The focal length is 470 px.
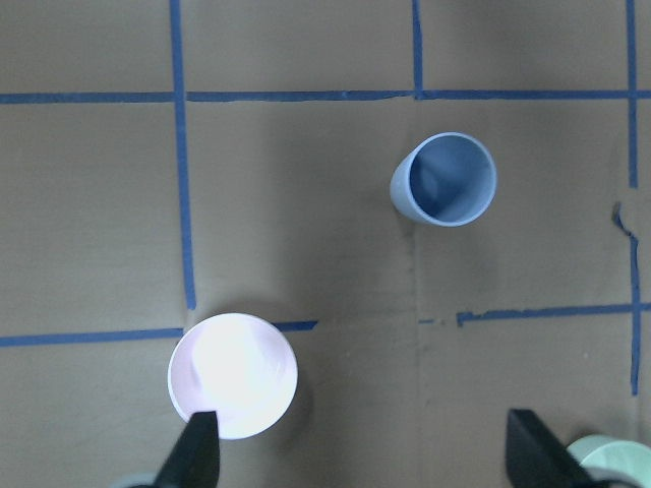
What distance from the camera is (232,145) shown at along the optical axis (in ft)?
1.56

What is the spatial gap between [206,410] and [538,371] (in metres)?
0.36

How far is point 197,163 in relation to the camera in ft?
1.56

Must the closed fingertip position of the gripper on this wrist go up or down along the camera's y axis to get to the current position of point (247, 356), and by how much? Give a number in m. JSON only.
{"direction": "down", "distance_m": 0.058}

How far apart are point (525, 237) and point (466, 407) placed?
19.5cm

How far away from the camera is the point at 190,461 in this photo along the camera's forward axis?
0.12 meters

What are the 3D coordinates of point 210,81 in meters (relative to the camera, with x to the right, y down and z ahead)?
(-0.120, -0.162, 0.472)

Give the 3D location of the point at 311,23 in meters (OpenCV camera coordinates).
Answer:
(-0.019, -0.224, 0.479)

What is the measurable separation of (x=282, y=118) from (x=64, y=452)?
1.327ft

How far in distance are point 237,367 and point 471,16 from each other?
1.445ft

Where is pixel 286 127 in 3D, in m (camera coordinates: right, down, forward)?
(-0.045, -0.119, 0.481)

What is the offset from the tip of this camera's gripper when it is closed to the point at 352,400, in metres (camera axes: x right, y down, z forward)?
(0.012, 0.108, 0.338)

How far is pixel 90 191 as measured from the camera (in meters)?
0.47

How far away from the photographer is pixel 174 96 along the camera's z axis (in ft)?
1.54

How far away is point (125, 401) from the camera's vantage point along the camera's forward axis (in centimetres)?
47.7

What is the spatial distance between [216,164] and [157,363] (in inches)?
8.32

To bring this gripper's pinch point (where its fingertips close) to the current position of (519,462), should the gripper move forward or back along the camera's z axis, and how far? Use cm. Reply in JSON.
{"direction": "back", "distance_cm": 2.5}

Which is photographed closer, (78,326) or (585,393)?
(78,326)

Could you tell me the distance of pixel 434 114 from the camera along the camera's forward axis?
49.5cm

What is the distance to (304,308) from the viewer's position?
0.49 m

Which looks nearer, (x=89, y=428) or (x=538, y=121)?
(x=89, y=428)

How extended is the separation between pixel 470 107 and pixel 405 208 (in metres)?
0.14

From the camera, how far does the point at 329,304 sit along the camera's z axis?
492mm

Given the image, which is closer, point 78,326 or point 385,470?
point 78,326

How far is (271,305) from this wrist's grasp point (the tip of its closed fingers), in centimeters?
33.4
